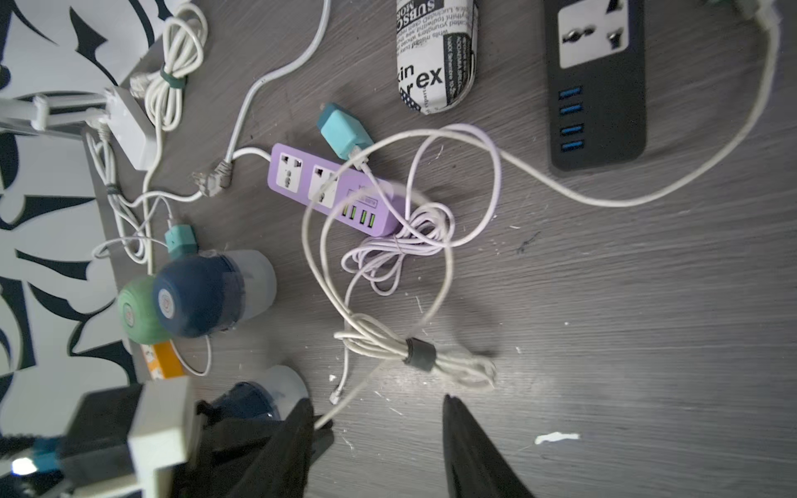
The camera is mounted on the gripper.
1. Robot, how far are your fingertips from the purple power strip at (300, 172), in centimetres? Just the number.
25.7
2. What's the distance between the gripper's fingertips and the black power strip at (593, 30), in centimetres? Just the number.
23.0
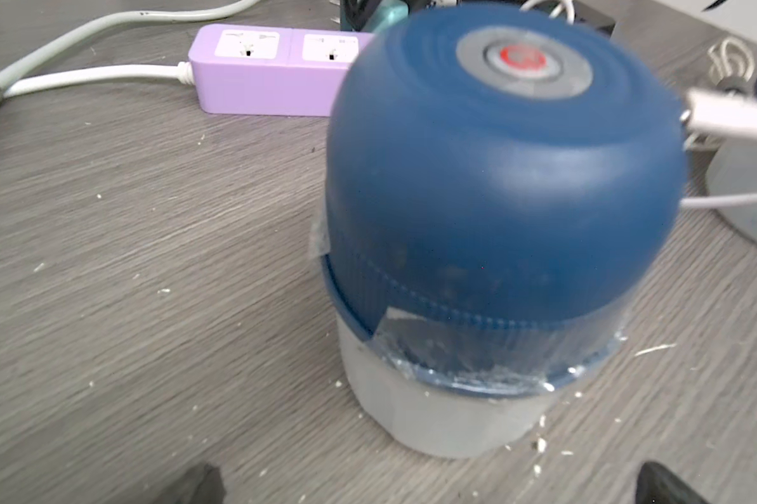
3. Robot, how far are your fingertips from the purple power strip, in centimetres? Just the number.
23.0
